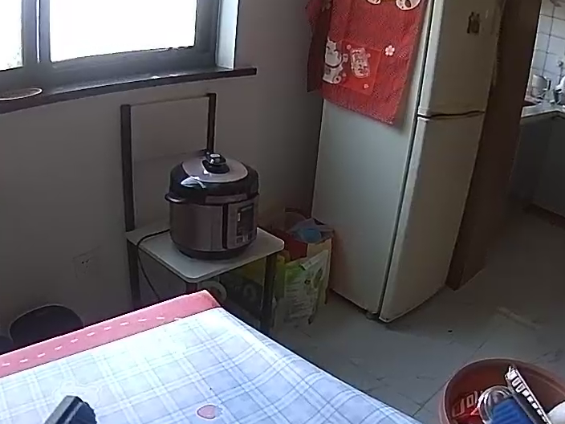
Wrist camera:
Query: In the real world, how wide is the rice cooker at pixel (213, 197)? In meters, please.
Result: Around 0.258 meters
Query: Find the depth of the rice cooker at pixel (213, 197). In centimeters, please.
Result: Around 137.3 centimeters
